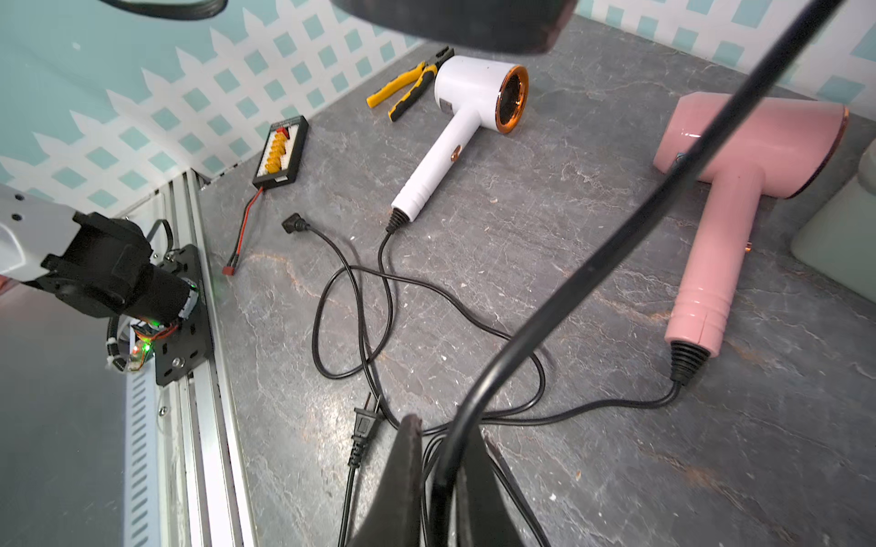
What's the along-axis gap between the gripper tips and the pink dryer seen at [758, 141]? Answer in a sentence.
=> The axial distance from the jaws to the pink dryer seen at [758, 141] is 8.6 inches.
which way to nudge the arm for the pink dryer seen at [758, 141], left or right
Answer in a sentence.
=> To center on the pink dryer seen at [758, 141], the arm must translate right.
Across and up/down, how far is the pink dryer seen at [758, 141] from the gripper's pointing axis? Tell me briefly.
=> Move 11.0 inches right and 2.3 inches up.
